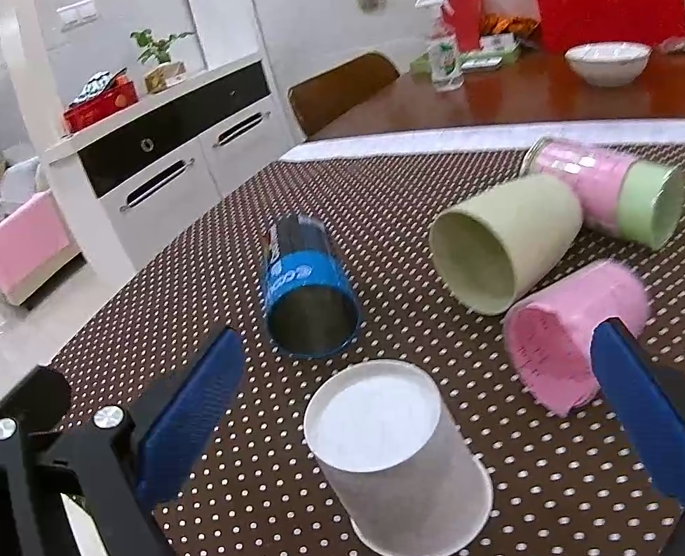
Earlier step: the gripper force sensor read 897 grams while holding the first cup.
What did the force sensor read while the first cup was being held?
897 grams
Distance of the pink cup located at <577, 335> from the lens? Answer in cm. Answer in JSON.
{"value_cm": 18.9}
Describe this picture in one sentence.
A gripper reaches over a table where several cups and cup-like containers are lying or standing, with a cabinet and a wooden table in the background.
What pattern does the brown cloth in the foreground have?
Small white dots
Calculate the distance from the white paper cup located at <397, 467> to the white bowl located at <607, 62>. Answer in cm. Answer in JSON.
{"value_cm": 73.6}
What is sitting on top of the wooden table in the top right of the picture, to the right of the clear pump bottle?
A white bowl
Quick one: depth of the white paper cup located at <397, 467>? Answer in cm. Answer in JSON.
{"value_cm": 13.6}
